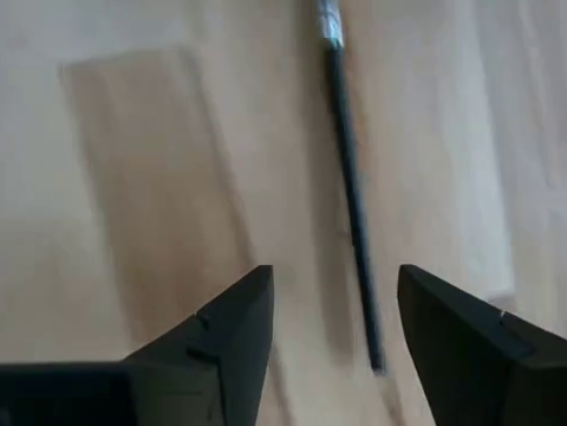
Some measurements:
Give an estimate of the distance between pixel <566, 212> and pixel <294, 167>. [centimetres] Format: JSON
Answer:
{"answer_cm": 10.2}
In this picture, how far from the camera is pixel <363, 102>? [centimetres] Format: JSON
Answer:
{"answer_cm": 12.4}
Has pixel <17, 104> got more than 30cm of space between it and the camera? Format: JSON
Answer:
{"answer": false}
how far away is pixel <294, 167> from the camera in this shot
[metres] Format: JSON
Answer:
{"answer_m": 0.124}
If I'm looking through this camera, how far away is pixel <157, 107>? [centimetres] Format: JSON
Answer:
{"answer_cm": 11.8}
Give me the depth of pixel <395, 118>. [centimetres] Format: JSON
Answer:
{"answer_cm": 12.6}
